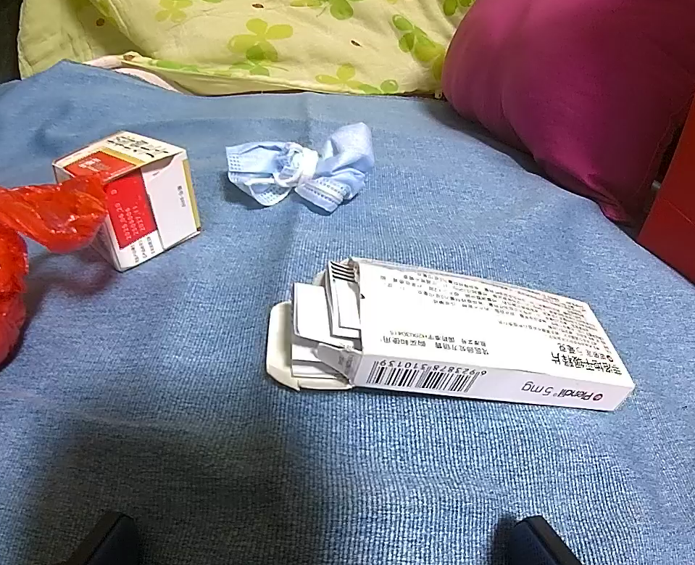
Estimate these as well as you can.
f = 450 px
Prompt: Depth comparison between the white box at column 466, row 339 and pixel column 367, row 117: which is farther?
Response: pixel column 367, row 117

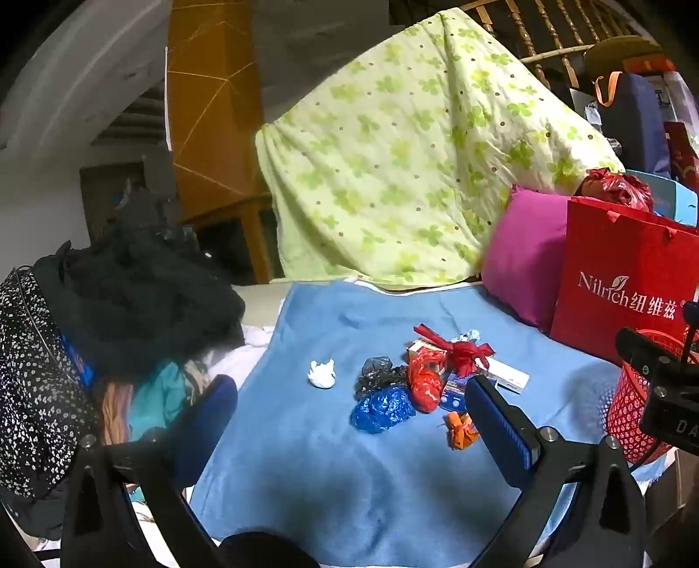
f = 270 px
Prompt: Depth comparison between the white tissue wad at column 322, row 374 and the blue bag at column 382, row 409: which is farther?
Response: white tissue wad

